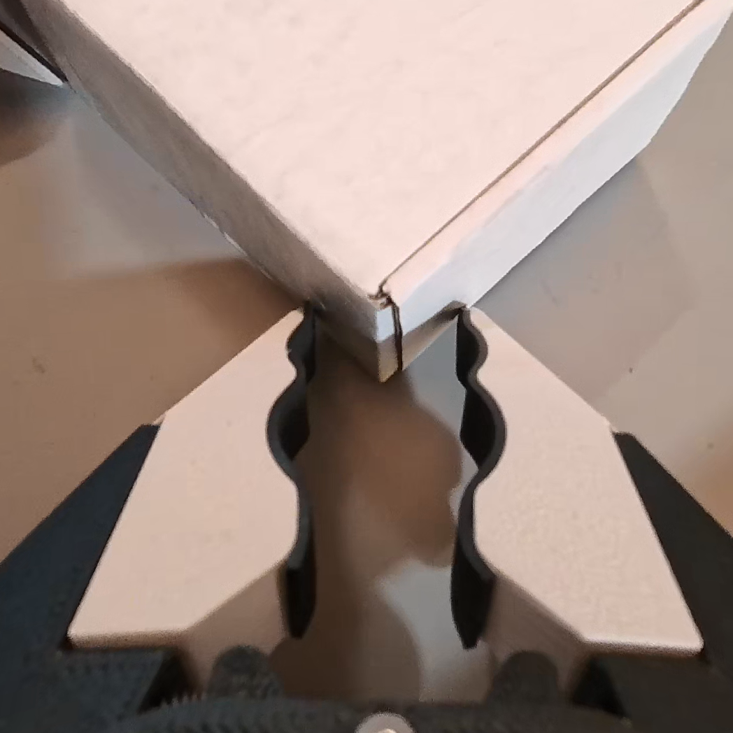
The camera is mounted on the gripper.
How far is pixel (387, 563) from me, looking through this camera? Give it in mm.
145

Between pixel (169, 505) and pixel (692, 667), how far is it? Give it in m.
0.07

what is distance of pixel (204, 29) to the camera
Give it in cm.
13

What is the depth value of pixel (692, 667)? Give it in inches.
2

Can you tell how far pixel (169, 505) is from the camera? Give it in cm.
8

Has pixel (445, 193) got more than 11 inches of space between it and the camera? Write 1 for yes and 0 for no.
0

